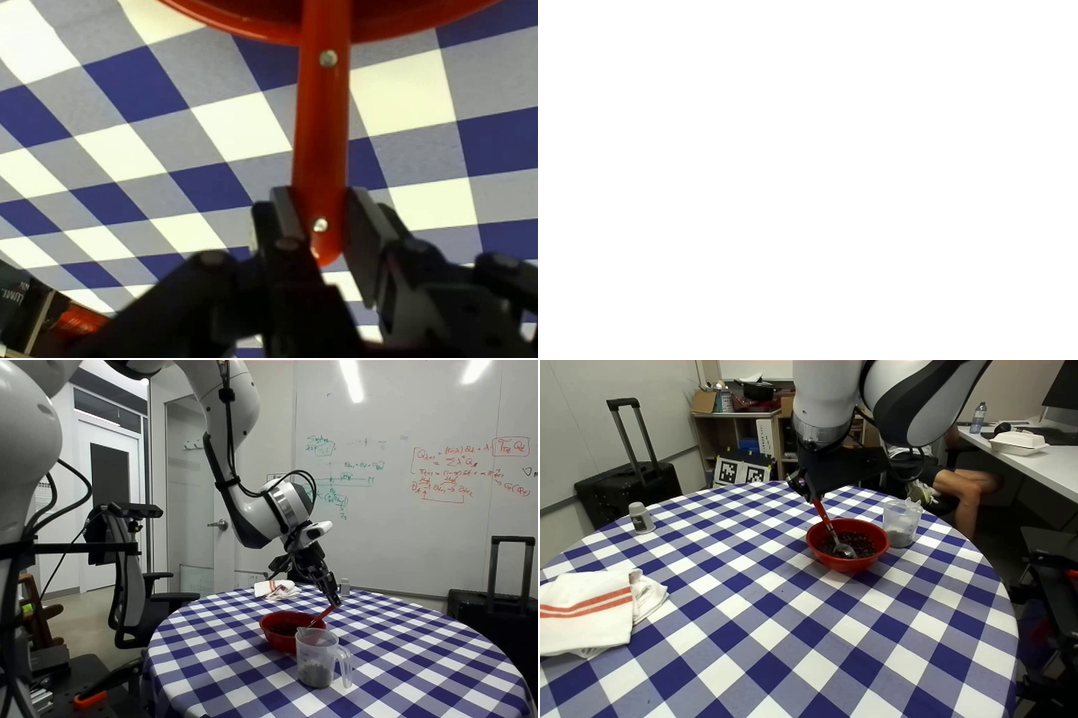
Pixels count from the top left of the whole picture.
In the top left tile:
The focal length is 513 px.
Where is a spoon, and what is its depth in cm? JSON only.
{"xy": [322, 95], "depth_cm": 15.4}
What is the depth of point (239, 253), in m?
0.38
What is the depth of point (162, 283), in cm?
11.1
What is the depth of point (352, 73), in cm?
23.7
